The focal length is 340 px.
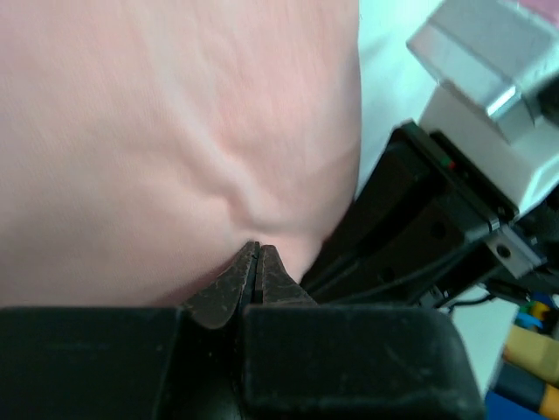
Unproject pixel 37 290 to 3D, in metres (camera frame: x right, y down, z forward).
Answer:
(-0.067, 0.022, 0.096)

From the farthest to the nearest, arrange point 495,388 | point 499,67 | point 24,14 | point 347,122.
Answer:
point 495,388, point 347,122, point 499,67, point 24,14

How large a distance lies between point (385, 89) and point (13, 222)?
0.231 metres

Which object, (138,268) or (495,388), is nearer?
(138,268)

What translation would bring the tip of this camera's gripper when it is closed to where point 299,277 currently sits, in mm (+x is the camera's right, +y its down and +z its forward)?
(19, 17, 31)

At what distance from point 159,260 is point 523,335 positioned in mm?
2903

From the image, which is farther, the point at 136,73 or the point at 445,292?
the point at 445,292

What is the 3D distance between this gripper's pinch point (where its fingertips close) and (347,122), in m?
0.070

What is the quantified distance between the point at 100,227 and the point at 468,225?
0.128 metres

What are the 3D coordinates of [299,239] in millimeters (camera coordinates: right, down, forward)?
(13, 12, 166)

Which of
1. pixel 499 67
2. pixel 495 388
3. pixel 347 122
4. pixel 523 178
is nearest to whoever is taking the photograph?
pixel 499 67

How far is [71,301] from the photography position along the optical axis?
0.338 feet

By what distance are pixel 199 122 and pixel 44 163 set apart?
0.045 m

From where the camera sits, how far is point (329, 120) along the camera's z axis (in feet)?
0.478

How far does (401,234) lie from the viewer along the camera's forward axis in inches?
5.93

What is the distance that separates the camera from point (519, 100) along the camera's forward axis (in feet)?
0.319

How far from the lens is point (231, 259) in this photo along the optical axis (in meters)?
0.138

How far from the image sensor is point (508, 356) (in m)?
2.258

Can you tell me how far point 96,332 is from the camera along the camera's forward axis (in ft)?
0.108

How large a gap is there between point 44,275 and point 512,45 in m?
0.147

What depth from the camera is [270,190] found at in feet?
0.459

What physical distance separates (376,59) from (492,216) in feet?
0.443

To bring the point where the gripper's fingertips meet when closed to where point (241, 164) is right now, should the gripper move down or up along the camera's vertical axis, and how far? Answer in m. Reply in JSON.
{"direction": "up", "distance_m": 0.035}

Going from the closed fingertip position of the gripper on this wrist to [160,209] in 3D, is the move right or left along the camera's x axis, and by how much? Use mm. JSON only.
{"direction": "left", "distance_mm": 31}

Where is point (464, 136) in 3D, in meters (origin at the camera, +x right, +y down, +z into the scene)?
(0.079, -0.032, 0.140)

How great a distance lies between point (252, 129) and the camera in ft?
0.405

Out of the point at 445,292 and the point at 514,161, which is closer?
the point at 514,161
